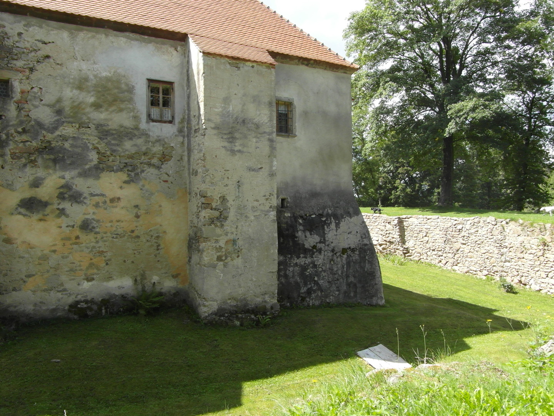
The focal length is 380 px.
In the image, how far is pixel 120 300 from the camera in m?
8.00

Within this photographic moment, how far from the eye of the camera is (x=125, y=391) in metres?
5.56

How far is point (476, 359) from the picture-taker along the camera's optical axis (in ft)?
20.7

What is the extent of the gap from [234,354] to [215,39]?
683cm

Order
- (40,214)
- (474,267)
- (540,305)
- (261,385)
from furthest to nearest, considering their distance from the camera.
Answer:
(474,267)
(540,305)
(40,214)
(261,385)

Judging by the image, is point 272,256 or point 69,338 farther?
point 272,256

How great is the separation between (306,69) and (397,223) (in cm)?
1067

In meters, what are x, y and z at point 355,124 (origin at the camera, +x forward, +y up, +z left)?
(26.34, 5.75, -5.43)

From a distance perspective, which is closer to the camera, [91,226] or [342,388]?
[342,388]

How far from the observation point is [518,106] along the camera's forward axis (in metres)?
21.0

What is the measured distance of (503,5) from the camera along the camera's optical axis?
19.7 m

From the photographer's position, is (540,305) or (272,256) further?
(540,305)

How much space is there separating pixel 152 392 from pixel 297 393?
2.14 metres

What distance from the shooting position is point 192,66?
8312mm

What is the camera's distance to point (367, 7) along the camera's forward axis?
21.9m

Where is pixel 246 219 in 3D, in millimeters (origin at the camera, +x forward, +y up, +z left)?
(8047, -240, 640)

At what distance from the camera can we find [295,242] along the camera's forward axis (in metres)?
9.44

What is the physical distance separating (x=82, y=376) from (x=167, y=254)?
3164 millimetres

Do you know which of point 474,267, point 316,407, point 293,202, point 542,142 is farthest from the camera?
point 542,142

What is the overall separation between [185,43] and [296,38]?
3.33 metres

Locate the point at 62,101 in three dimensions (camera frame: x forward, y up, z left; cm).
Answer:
(760, 212, 428)

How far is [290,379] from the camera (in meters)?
6.14

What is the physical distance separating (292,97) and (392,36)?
1539cm
